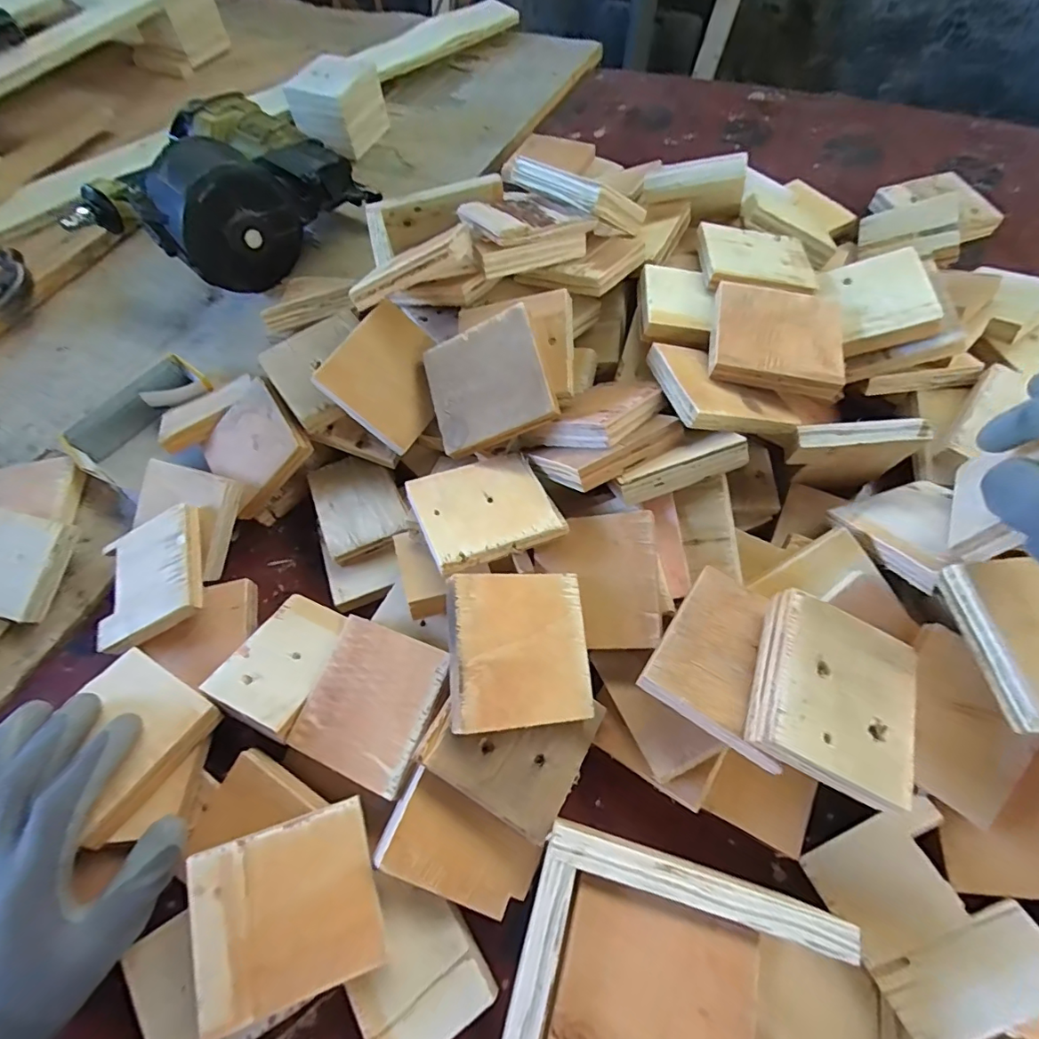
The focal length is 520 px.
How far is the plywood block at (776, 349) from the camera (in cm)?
39.1
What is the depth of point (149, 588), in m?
0.393
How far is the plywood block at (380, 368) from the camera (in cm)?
41.6
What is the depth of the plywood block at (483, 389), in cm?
39.2
